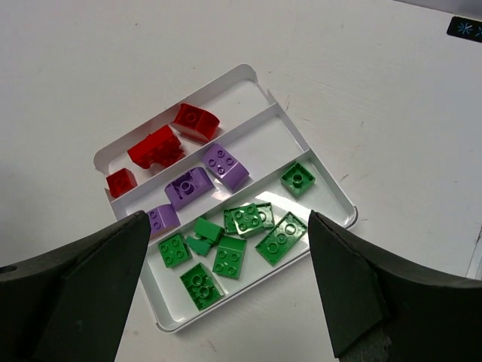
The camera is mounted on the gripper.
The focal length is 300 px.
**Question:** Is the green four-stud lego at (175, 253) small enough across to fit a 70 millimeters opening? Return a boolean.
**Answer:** true

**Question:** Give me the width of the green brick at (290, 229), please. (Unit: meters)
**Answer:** roughly 0.031 meters

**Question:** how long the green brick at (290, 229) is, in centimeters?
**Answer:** roughly 6.6 centimeters

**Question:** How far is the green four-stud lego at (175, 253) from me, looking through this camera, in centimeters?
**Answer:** roughly 37.7 centimeters

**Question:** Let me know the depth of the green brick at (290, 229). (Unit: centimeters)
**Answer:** roughly 37.5 centimeters

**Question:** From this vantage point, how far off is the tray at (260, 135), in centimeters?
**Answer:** roughly 41.9 centimeters

